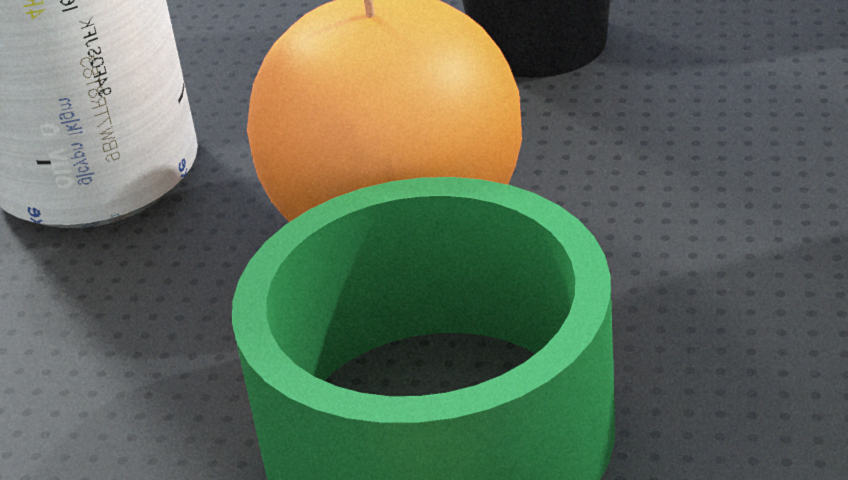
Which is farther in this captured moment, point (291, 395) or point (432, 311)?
point (432, 311)

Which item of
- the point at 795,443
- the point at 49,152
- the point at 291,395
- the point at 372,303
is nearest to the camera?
the point at 291,395

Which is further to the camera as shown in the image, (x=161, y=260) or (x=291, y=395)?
(x=161, y=260)

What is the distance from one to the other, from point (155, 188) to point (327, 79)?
0.09m

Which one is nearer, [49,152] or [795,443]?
[795,443]

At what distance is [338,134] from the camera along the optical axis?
0.44 meters

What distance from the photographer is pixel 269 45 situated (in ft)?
1.94

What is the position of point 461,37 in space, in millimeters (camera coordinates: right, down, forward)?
(10, -56, 452)

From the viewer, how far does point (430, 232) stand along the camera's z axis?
1.425ft

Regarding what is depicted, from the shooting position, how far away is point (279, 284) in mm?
411

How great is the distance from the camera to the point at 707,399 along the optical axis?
0.42 m

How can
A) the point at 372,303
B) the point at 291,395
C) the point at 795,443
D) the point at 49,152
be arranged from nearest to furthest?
the point at 291,395
the point at 795,443
the point at 372,303
the point at 49,152

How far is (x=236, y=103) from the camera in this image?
0.56 m

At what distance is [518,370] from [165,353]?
0.430 feet

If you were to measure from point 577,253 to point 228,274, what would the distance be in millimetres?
129

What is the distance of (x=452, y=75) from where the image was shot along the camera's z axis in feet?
1.45

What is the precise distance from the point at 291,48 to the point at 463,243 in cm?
7.5

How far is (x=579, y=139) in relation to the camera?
0.52 metres

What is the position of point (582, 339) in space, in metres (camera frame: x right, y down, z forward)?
(0.037, 0.023, 0.377)

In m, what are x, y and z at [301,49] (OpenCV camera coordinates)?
(-0.034, -0.053, 0.451)

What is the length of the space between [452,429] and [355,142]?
104 millimetres

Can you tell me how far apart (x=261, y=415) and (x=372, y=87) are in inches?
3.88

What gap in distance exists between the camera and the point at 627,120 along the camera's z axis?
0.53 meters
